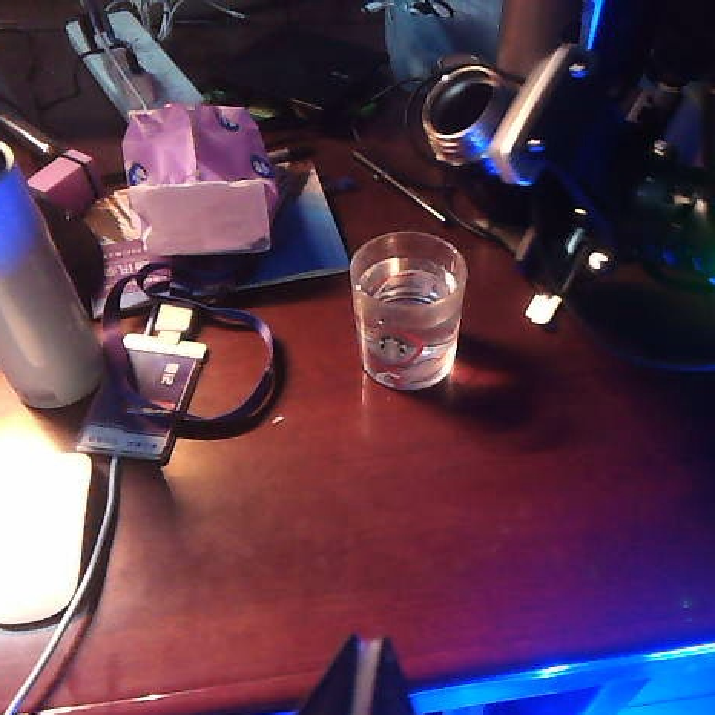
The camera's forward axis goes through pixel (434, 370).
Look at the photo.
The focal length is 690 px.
Relative to the camera, what is the 3D location of the pink tissue pack? Give three values in inches along the axes x right, y up, z backward.
(-7.0, 6.0, -20.7)
Using the camera axes x right, y up, z backward, what are the x, y, z coordinates of the cup in inches?
(-0.8, 2.6, -19.2)
